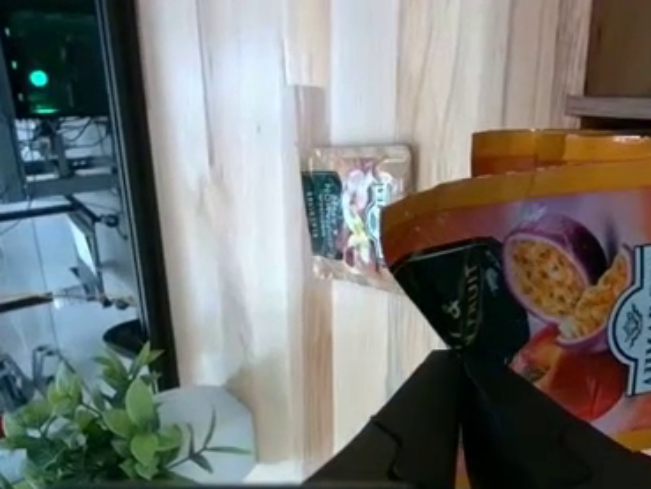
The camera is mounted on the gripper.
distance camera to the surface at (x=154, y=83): 433 millimeters.
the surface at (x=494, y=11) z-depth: 188 millimeters.
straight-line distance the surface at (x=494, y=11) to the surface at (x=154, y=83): 304 millimeters.
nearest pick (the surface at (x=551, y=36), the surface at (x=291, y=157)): The surface at (x=551, y=36).
